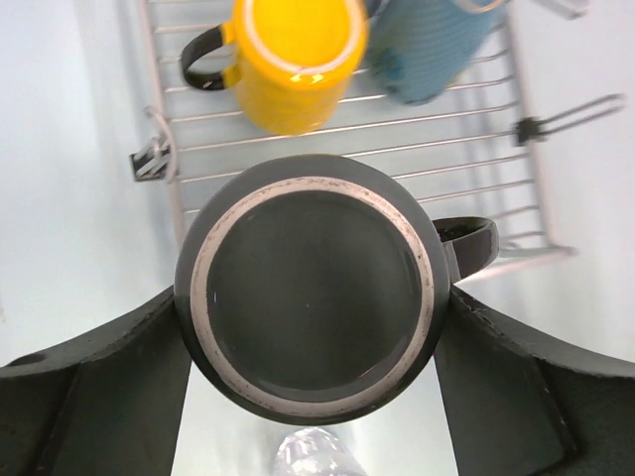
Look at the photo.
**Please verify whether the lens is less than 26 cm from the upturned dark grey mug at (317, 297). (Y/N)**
Y

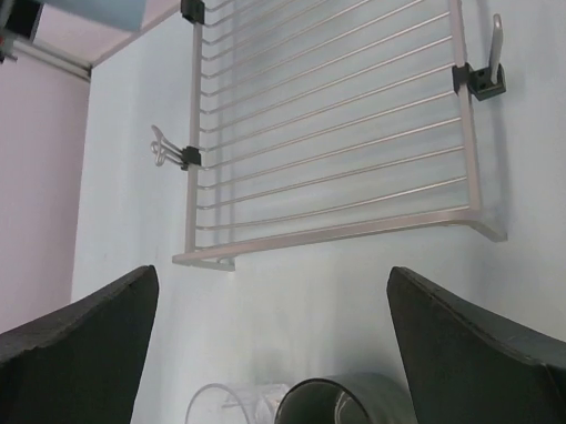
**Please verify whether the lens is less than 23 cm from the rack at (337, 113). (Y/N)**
N

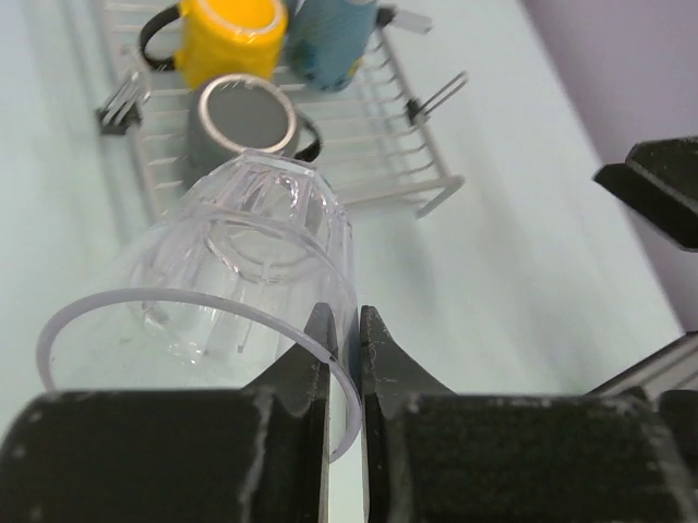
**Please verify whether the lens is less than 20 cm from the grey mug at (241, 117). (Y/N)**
N

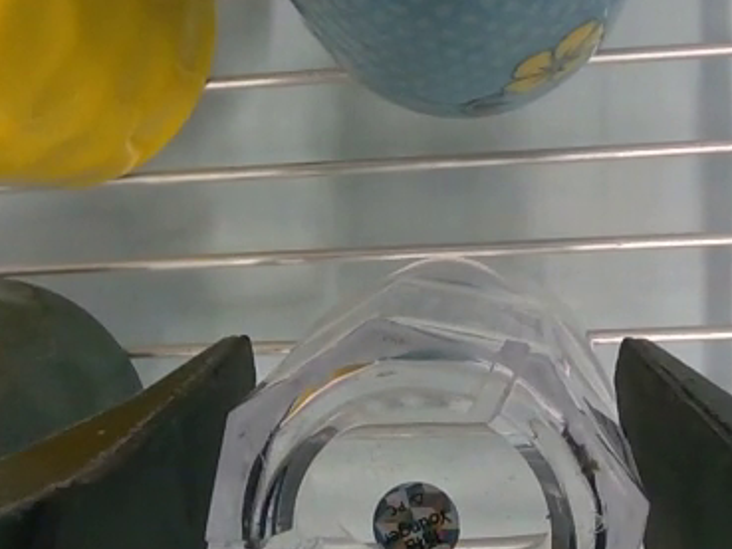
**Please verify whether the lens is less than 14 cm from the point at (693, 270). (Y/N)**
N

